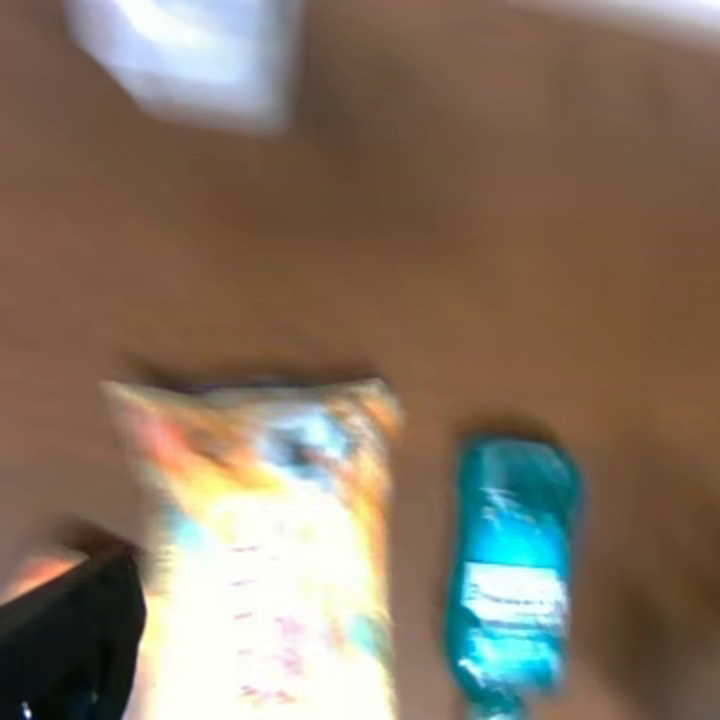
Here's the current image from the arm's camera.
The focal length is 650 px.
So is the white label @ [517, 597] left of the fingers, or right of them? right
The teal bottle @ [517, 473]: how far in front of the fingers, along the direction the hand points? 24.5 centimeters
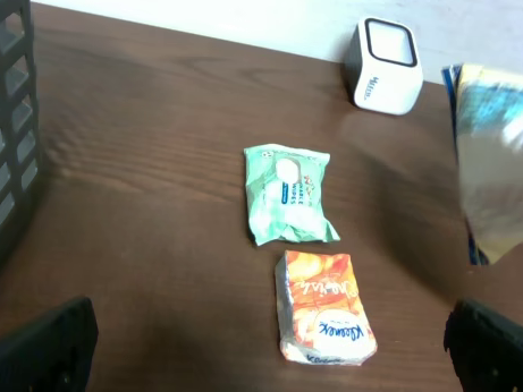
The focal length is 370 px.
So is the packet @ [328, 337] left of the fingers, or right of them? right
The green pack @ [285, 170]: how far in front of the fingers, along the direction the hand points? 22.1 centimeters
